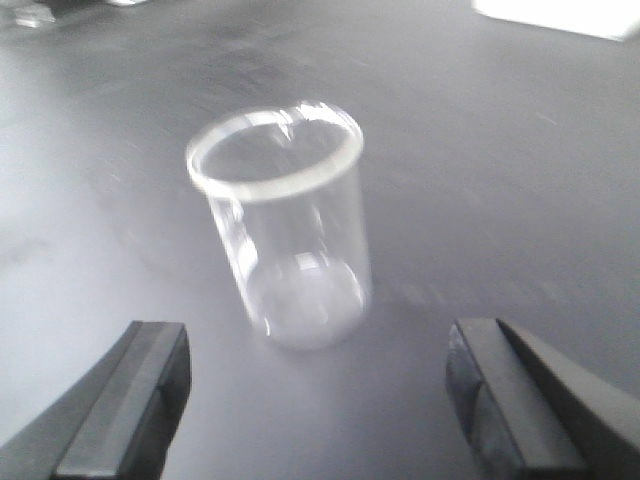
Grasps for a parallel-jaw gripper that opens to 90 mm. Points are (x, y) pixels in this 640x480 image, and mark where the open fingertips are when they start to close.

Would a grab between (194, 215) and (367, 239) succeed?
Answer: Yes

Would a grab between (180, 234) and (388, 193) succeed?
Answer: Yes

